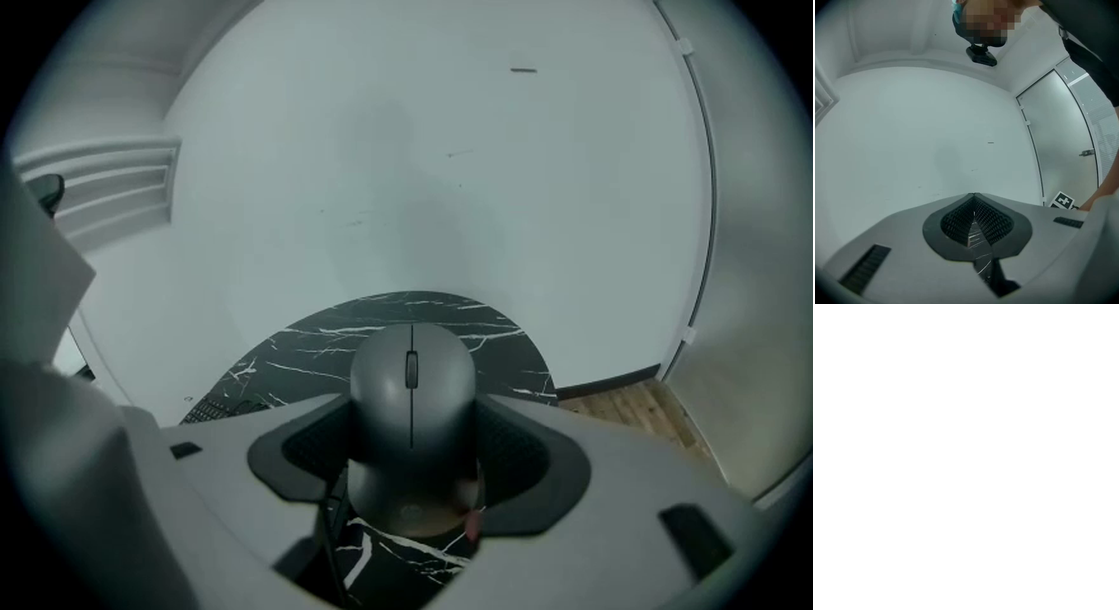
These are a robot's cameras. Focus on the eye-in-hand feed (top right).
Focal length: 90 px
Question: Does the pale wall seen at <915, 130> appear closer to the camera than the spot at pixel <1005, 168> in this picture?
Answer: Yes.

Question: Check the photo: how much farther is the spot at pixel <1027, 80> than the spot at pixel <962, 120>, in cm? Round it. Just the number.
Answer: 26

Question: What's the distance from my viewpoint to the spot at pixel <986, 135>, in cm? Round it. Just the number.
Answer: 98

